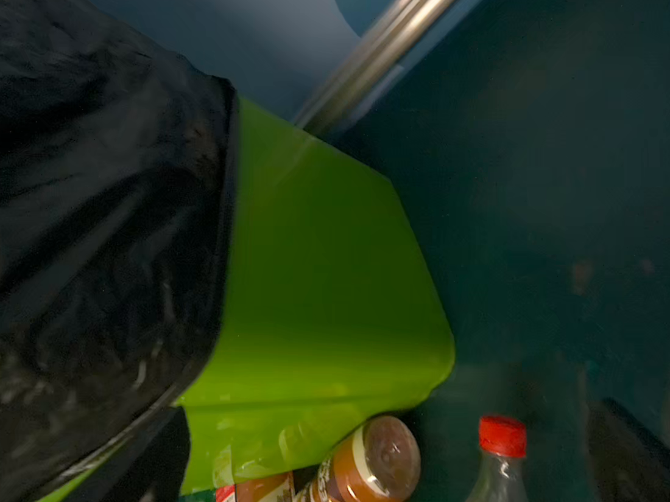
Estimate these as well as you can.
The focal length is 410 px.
Which is further off, the point at (x=581, y=220) or the point at (x=75, y=160)?
Answer: point at (x=581, y=220)
How much larger is the depth of the point at (x=243, y=264) than that of the point at (x=98, y=117)? In centimetres, please. Number only.
Answer: 3.5
Which of the point at (x=146, y=110) or the point at (x=346, y=350) is the shorter distance from the camera?
Answer: point at (x=146, y=110)
